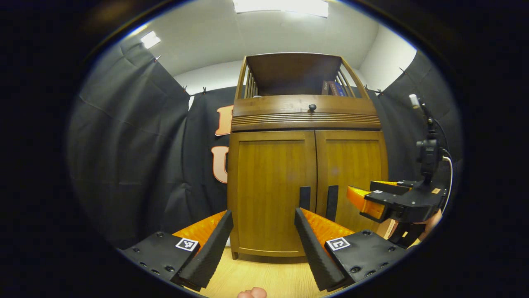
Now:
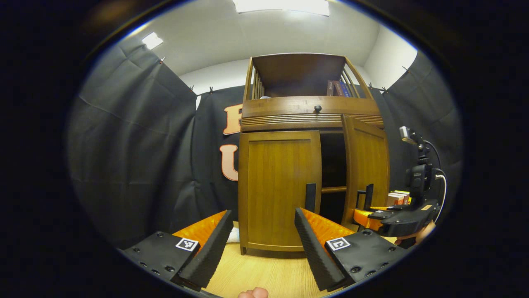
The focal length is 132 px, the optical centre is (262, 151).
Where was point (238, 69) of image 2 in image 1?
[233, 70]
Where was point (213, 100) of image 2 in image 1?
[206, 101]
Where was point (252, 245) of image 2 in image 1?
[244, 250]
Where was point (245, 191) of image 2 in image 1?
[235, 195]
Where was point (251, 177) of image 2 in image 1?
[241, 179]
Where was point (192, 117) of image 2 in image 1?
[184, 117]
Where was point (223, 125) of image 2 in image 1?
[215, 126]
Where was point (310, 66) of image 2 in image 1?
[305, 66]
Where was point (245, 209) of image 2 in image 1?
[235, 213]
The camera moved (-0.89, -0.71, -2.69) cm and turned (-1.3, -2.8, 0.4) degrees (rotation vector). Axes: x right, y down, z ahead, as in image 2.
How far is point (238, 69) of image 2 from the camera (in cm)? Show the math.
Same point in image 1: (233, 70)
Lens distortion: too large to triangulate
Depth ≈ 140.9 cm
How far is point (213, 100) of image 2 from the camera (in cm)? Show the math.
Same point in image 1: (206, 101)
Lens distortion: too large to triangulate
Depth ≈ 118.9 cm
